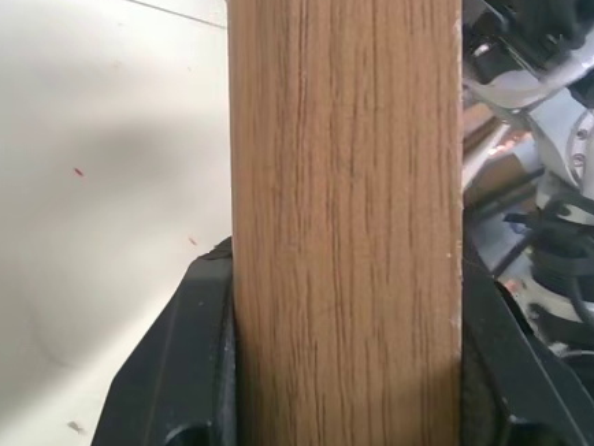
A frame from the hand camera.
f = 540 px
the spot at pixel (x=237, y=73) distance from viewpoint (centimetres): 7.1
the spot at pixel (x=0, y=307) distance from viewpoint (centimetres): 18.8
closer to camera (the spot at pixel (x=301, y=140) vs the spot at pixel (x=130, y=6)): spot at pixel (x=301, y=140)
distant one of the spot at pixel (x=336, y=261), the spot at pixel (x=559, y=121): spot at pixel (x=559, y=121)
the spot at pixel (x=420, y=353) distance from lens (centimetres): 6.7
